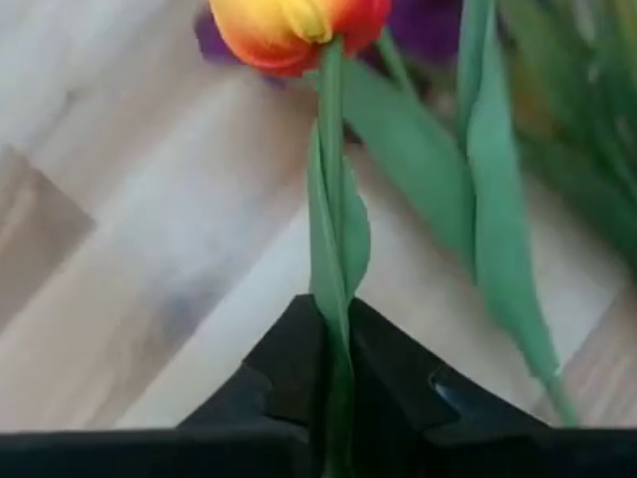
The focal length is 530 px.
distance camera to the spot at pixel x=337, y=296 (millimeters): 95
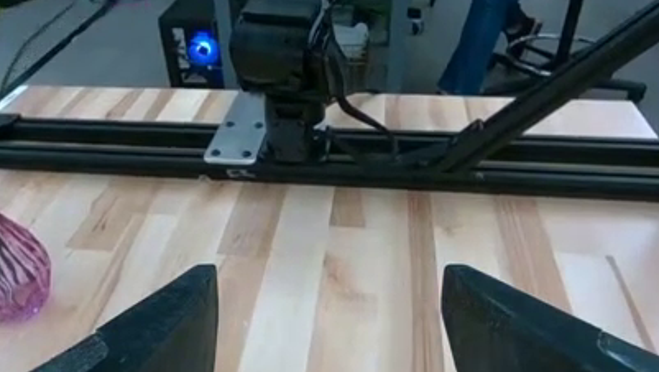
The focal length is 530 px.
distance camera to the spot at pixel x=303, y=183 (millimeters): 501
